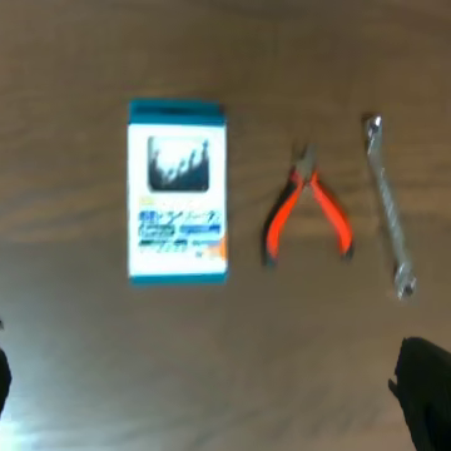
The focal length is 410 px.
the silver wrench located at (404,269) sideways distance from gripper:
Right: 18.3 cm.
viewer distance to the silver wrench located at (404,269):
36.2 cm.
fingertip approach distance the blue-and-white box located at (178,127):
24.5 cm.
side offset from the fingertips to the blue-and-white box located at (178,127):
Left: 1.7 cm.
vertical error from the gripper axis to the blue-and-white box located at (178,127), wrist view:
Up: 0.8 cm.
